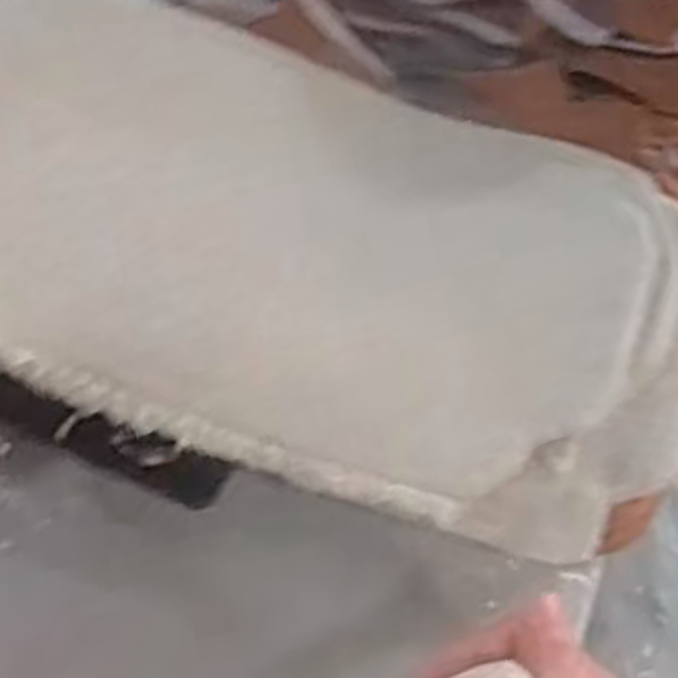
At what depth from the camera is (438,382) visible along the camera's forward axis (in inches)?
27.37

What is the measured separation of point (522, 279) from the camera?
0.72 metres

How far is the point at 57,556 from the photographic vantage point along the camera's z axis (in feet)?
2.37

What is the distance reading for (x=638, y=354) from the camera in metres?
0.69

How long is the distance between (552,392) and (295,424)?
0.15 metres

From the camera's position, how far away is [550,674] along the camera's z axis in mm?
521

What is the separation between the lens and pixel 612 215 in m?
0.74

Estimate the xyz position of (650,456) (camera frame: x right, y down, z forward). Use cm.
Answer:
(17.4, 6.5, 67.7)

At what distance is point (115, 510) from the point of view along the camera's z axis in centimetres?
74.2

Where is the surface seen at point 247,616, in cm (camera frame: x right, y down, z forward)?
(-5.3, 16.3, 72.2)

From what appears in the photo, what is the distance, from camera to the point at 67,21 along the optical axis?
769mm

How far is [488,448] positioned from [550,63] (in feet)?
0.97

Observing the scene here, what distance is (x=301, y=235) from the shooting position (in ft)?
2.37

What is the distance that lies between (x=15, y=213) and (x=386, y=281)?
224mm

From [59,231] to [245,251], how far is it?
4.39 inches

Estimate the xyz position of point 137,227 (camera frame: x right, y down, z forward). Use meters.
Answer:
(-0.121, -0.067, 0.726)

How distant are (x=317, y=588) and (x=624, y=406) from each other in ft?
0.70
